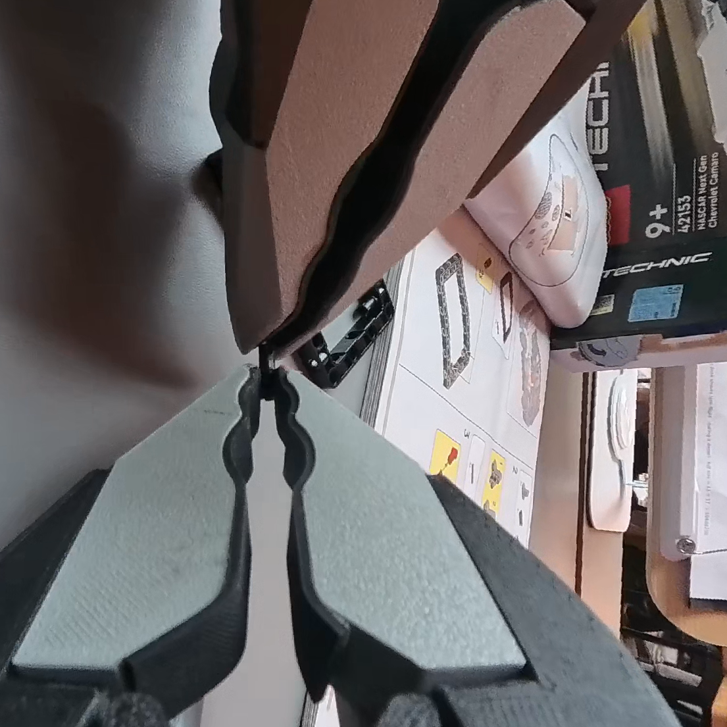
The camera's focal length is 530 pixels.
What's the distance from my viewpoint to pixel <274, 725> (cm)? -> 16.7 cm or so.
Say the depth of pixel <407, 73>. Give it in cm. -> It's 11.0 cm away.
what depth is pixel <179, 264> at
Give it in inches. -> About 5.9 in.
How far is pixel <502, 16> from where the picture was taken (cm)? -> It's 11.4 cm away.
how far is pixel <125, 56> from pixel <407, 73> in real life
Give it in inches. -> It comes to 3.3 in.
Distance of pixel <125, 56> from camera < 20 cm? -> Yes
